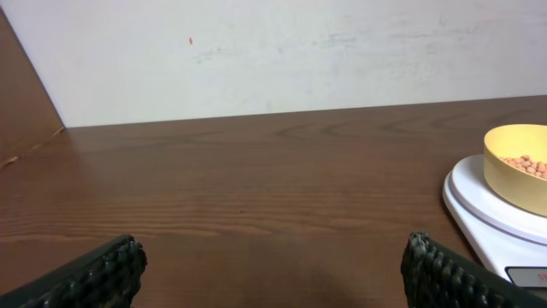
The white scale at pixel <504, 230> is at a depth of 26.0 cm.
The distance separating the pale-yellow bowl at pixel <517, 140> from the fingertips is 36.0 cm.
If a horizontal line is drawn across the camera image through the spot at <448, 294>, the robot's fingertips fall above it.
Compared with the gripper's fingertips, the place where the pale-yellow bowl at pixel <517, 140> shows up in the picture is higher.
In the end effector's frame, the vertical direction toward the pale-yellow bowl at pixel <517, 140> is down.
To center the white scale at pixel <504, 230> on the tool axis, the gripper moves 21.7 cm right and 10.7 cm down.
